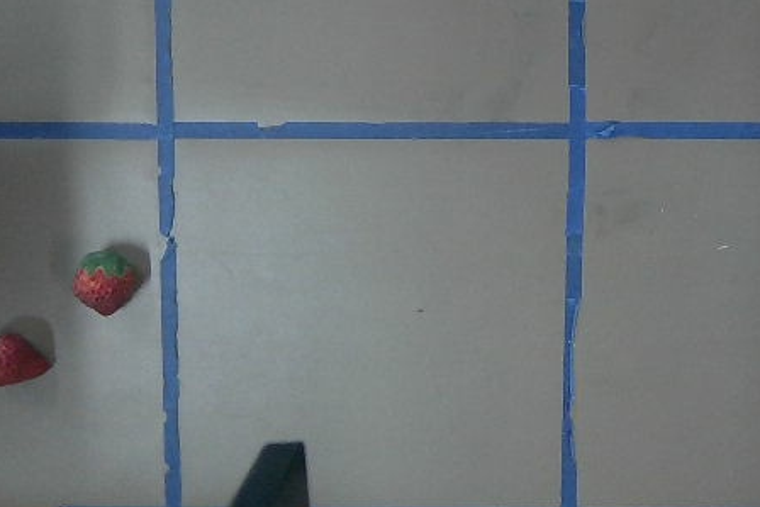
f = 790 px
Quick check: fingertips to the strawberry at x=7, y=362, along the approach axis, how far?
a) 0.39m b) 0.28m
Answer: b
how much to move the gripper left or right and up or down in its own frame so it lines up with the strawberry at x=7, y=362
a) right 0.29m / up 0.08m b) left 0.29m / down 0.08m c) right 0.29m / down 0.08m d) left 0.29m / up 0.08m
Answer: b
